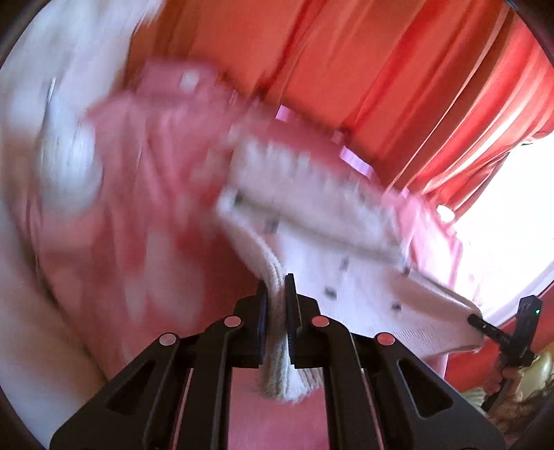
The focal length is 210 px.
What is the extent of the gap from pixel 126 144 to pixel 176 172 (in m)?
0.134

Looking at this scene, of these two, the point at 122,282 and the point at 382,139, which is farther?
the point at 382,139

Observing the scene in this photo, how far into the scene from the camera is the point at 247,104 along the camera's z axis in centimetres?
63.7

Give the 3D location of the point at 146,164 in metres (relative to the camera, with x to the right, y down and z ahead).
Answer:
(-0.223, -0.110, 0.312)

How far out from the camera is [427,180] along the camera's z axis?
77.2 centimetres

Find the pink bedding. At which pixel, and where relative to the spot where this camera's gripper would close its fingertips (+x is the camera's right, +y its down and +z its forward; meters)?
(139, 194), offset (-0.206, -0.086, 0.144)

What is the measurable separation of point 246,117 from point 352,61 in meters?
0.388

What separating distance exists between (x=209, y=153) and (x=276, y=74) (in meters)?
0.381

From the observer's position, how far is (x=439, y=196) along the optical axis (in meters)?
0.881

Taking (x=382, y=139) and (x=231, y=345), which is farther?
(x=382, y=139)

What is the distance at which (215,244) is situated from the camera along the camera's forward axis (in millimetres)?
290

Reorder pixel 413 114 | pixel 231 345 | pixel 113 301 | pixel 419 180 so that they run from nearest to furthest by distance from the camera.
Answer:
pixel 231 345 < pixel 113 301 < pixel 413 114 < pixel 419 180

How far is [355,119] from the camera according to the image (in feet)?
2.181

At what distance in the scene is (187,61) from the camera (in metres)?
0.455

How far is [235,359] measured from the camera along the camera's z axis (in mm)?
67

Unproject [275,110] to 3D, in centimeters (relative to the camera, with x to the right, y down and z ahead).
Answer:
(0.2, -40.7, 66.8)

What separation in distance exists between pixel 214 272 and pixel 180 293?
54mm

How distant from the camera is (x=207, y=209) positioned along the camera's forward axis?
32.5 centimetres
